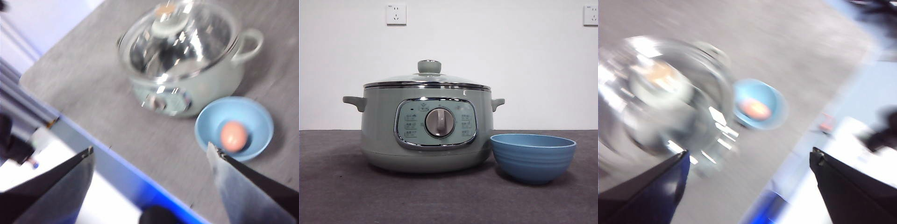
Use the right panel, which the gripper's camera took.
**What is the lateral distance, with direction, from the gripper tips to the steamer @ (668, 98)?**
0.116m left

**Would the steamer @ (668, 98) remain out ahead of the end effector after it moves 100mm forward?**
yes

